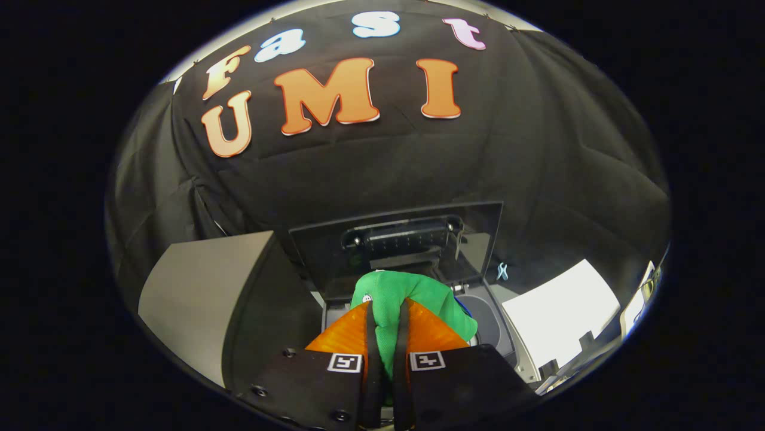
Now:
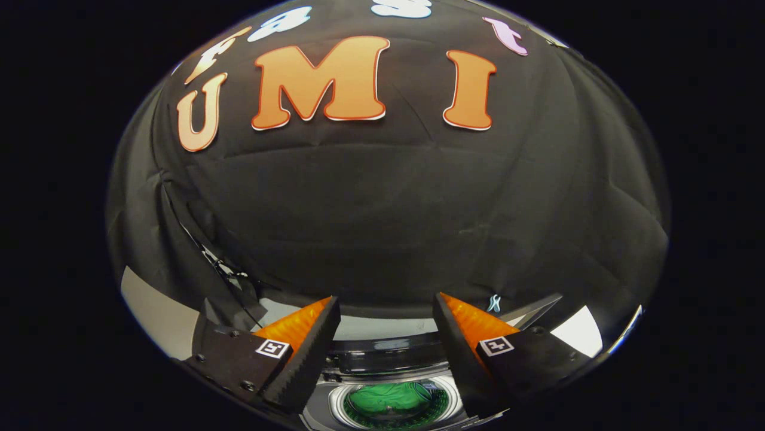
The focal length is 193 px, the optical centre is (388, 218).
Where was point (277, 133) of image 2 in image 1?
[302, 136]
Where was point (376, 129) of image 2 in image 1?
[375, 126]
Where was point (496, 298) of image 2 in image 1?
[503, 266]
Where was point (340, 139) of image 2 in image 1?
[350, 136]
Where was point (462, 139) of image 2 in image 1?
[440, 126]
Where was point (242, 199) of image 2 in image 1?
[275, 190]
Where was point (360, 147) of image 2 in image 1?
[365, 141]
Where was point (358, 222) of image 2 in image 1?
[371, 197]
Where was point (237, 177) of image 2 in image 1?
[270, 173]
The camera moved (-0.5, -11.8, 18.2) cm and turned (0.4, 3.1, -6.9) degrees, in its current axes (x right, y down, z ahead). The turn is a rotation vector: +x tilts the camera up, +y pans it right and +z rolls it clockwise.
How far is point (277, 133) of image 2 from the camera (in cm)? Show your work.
Match in image 1: (302, 136)
Lens distortion: too large to triangulate
Depth by eye ≈ 41.9 cm
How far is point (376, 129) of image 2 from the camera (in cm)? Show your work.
Match in image 1: (375, 126)
Lens distortion: too large to triangulate
Depth by eye ≈ 46.2 cm
